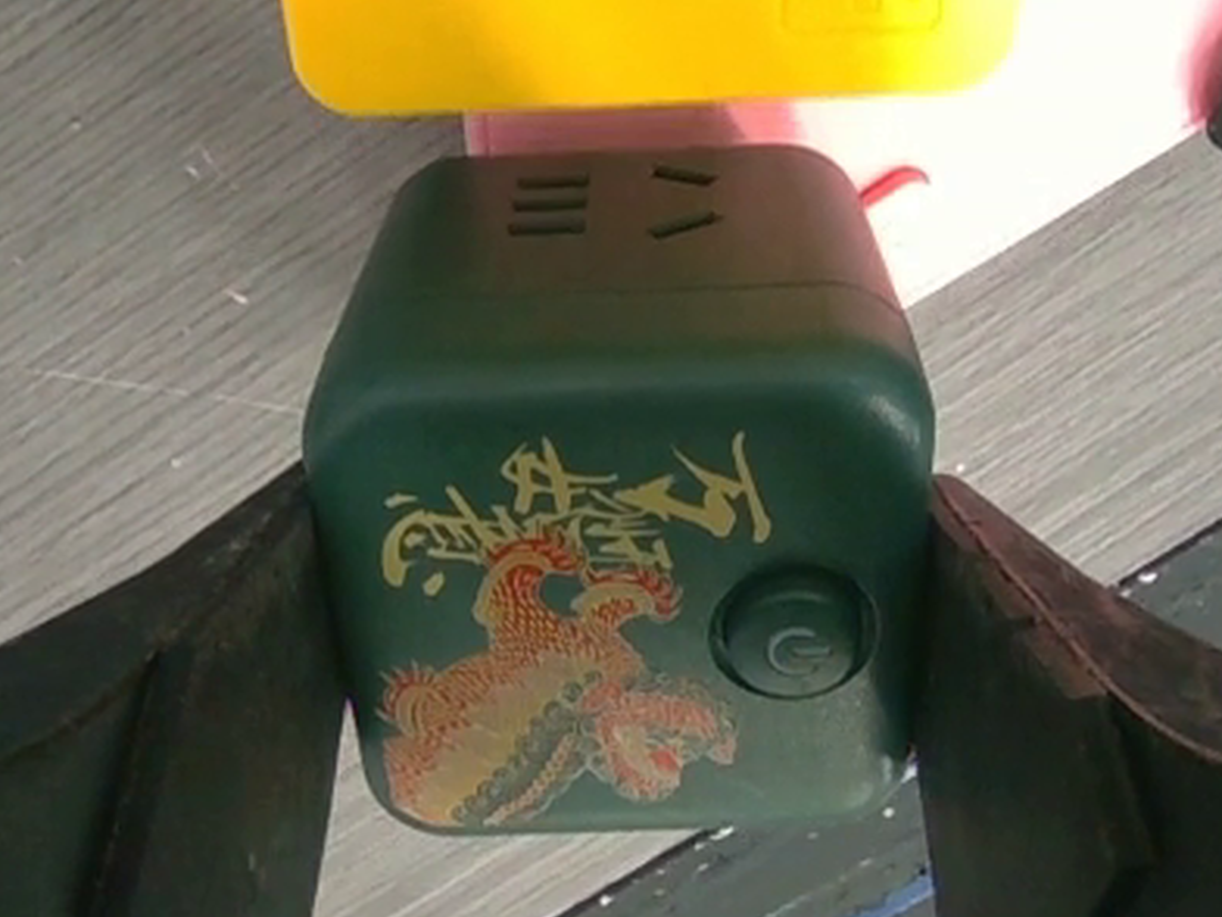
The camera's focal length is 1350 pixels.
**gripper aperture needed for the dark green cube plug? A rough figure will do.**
0.05 m

